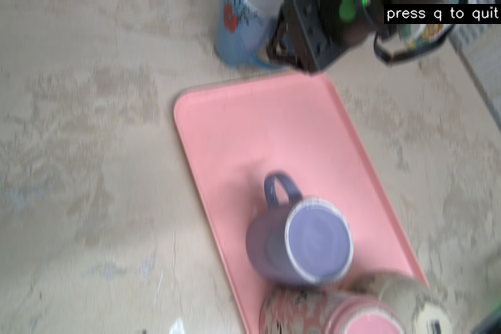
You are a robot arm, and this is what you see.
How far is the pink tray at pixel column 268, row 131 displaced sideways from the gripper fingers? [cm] Right by 6.5 cm.
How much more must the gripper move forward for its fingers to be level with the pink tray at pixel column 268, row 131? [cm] 27.9 cm.
